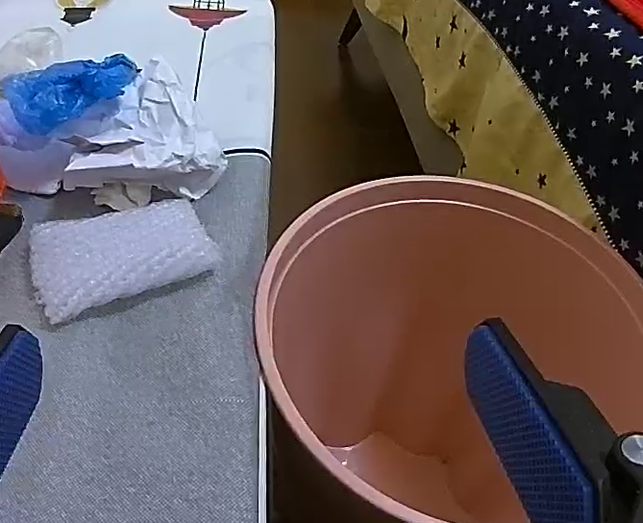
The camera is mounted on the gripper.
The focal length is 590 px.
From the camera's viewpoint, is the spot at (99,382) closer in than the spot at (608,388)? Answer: yes
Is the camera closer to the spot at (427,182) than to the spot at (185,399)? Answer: no
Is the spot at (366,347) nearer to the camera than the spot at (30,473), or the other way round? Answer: the spot at (30,473)
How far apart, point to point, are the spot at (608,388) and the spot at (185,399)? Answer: about 264 mm
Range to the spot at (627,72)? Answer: about 347 mm
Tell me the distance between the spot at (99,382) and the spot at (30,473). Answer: about 53 mm
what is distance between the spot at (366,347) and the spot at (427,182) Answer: about 150 mm
